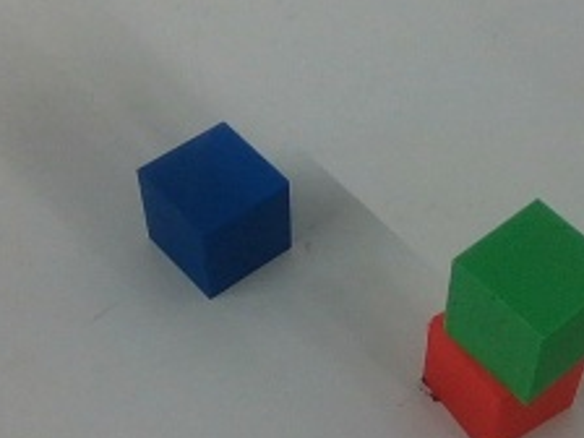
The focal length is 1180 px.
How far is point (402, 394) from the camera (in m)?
0.54
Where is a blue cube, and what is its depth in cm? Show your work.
Location: (215, 191)
Opposite edges: (178, 146), (256, 266)
Apparent size = sqrt((256 - 178)**2 + (266 - 146)**2) = 143 px
Actual size ~ 6.8 cm
Distance from the camera = focal length * actual size / apparent size = 1180 * 6.8 / 143 = 56.1 cm
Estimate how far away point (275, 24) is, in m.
0.69
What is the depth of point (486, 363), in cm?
49.2
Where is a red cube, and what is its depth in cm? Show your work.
Location: (494, 415)
Opposite edges: (425, 371), (554, 414)
Apparent size = sqrt((554 - 425)**2 + (414 - 371)**2) = 136 px
Actual size ~ 6.1 cm
Distance from the camera = focal length * actual size / apparent size = 1180 * 6.1 / 136 = 52.9 cm
